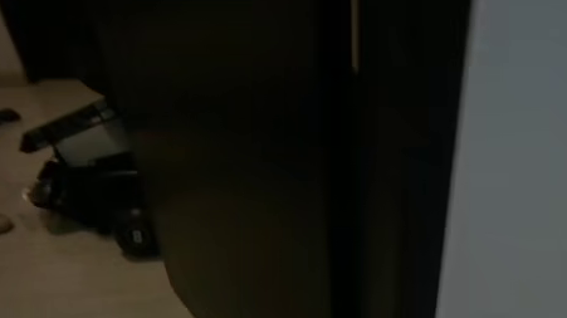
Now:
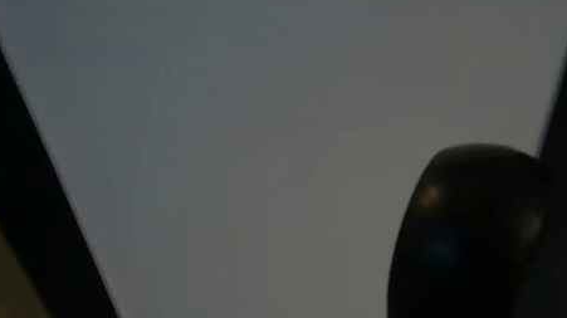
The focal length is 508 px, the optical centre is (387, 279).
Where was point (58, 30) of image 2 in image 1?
[538, 20]
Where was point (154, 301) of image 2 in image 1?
[488, 261]
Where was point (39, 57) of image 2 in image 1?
[517, 40]
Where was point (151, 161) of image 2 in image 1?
[542, 134]
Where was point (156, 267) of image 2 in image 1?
[504, 229]
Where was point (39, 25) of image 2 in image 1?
[529, 16]
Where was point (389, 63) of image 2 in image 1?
out of view
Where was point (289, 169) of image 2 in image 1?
out of view
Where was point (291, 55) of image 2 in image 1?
out of view
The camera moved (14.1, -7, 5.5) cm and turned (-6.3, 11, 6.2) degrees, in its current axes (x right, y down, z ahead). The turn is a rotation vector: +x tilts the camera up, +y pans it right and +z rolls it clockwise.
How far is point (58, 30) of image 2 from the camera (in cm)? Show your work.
In image 1: (538, 20)
Lens distortion: small
With the camera's turn undone = (538, 20) rotated by (6.3, -11, -6.2) degrees = (410, -55)
Disparity in x = 410 - 58 = 352 px
Pixels from centre = 410 - 387 = 23 px
Depth = (focal length · move right - pixels from centre · move ahead) / disparity = (508 · 14.1 - 23 · 5.5) / 352 = (7162.8 - 126.5) / 352 = 7036.3 / 352 = 20.0 cm
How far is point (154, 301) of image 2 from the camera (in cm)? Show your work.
In image 1: (488, 261)
Lens distortion: small
With the camera's turn undone = (488, 261) rotated by (6.3, -11, -6.2) degrees = (384, 200)
Disparity in x = 384 - 154 = 230 px
Pixels from centre = 384 - 387 = -3 px
Depth = (focal length · move right - pixels from centre · move ahead) / disparity = (508 · 14.1 - (-3) · 5.5) / 230 = (7162.8 - (-16.5)) / 230 = 7179.3 / 230 = 31.2 cm
